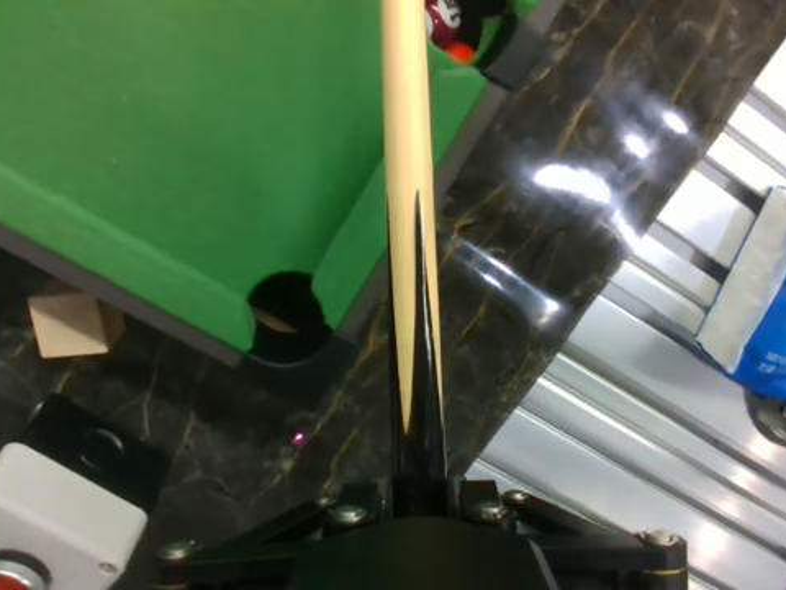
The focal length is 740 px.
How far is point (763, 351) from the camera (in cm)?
36.6
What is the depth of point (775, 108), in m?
0.371
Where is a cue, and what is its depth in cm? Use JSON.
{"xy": [418, 431], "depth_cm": 15.9}
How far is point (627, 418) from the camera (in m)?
0.420
